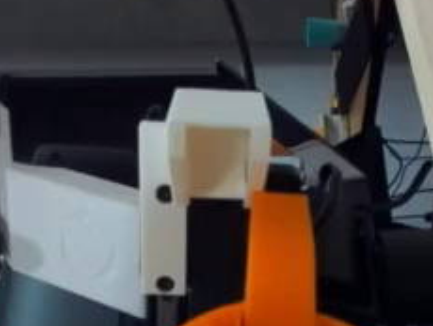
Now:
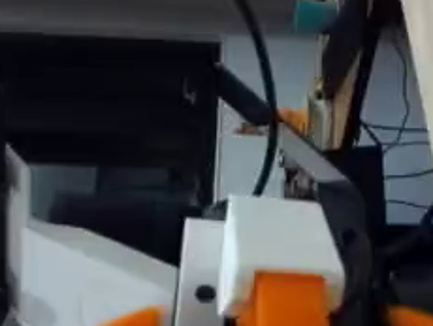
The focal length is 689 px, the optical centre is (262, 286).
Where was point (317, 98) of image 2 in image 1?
[333, 114]
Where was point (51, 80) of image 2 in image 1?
[79, 119]
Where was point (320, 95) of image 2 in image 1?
[336, 110]
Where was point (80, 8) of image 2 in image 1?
[103, 49]
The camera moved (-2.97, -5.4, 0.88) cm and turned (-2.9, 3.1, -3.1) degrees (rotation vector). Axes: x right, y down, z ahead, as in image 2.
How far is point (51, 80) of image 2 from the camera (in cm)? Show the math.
Match in image 1: (79, 119)
Lens distortion: small
Corrected for the turn = (79, 119) rotated by (2.9, -3.1, 3.1) degrees = (46, 68)
Parallax in y = 68 − 80 = -12 px
Pixels from centre = 68 − 286 = -218 px
Depth = (focal length × move down − pixels from centre × move ahead) / parallax = (689 × (-5.4) − (-218) × 0.88) / (-12) = (-3720.6 − (-191.84)) / (-12) = -3528.76 / (-12) = 294.1 cm
